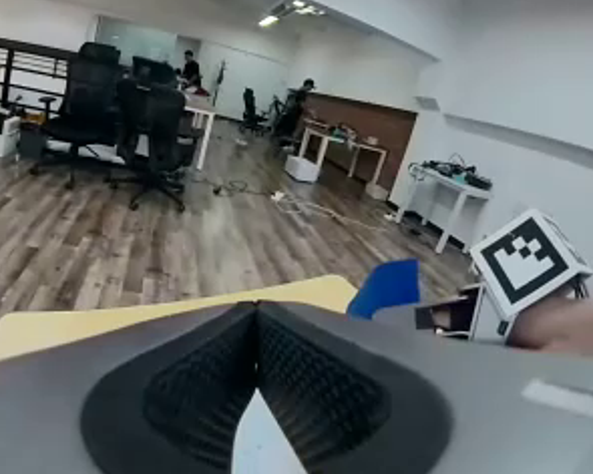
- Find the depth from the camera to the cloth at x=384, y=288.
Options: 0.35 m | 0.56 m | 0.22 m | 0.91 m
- 0.35 m
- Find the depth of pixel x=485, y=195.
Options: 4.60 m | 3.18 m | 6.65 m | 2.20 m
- 3.18 m
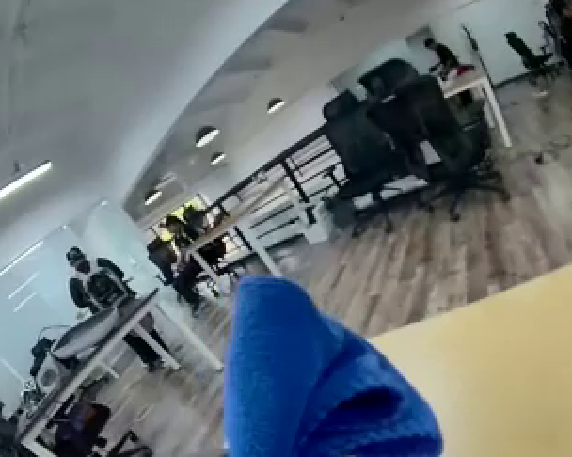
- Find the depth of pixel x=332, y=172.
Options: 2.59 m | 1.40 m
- 2.59 m
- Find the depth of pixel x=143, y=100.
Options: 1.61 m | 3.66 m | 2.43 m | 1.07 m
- 3.66 m
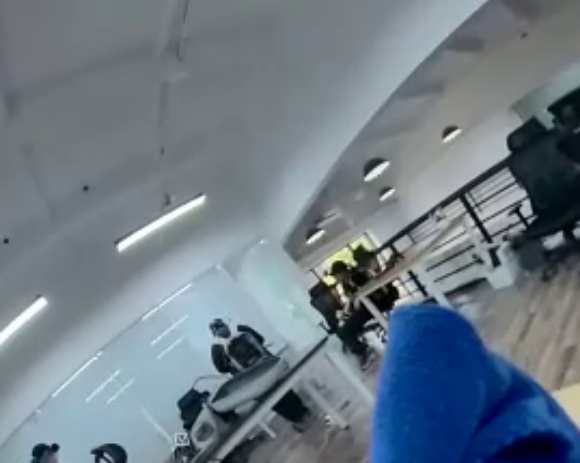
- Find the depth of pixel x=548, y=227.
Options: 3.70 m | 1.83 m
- 1.83 m
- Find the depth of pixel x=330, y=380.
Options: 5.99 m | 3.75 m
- 3.75 m
